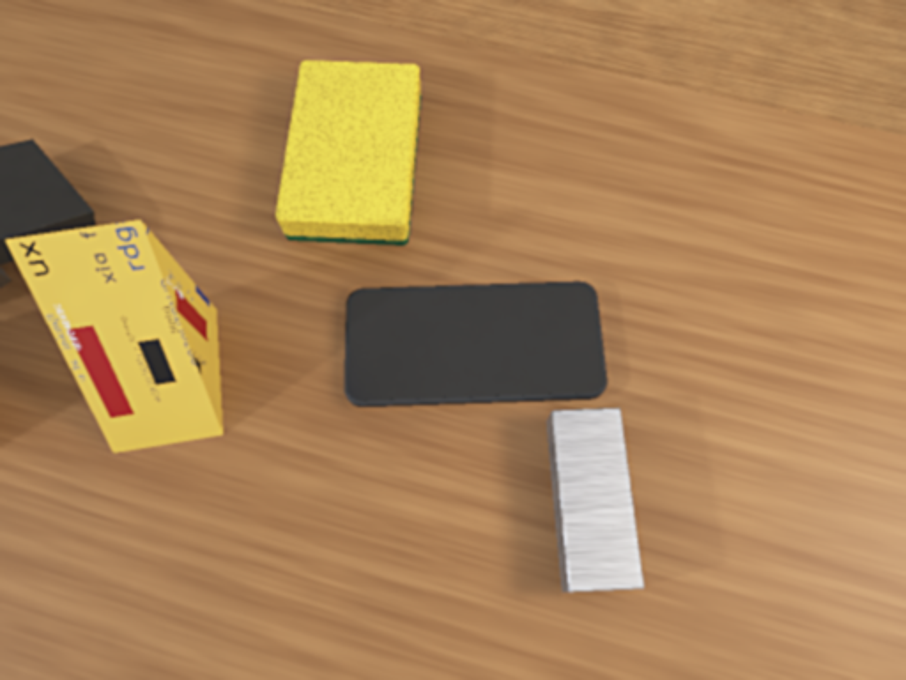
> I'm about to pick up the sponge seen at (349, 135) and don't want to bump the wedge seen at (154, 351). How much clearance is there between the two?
6 cm.
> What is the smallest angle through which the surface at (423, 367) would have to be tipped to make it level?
0 degrees.
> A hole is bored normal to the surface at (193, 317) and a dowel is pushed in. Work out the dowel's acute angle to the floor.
0 degrees.
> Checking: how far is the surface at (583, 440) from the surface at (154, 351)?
21 cm.
